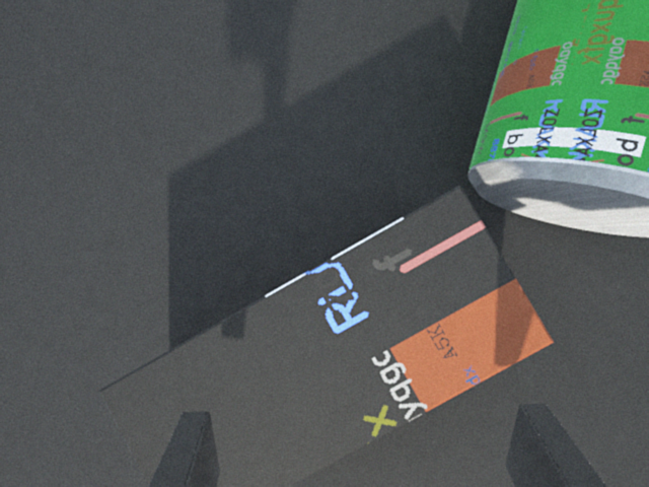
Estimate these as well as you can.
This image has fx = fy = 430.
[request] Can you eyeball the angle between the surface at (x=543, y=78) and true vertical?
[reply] Roughly 36°
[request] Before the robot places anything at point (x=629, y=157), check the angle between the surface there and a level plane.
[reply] Roughly 12°
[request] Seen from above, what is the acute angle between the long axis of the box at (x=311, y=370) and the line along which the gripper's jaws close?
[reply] Roughly 28°
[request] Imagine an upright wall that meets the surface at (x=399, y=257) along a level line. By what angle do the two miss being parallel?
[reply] Roughly 90°
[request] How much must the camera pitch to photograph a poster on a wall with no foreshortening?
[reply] Roughly 86°
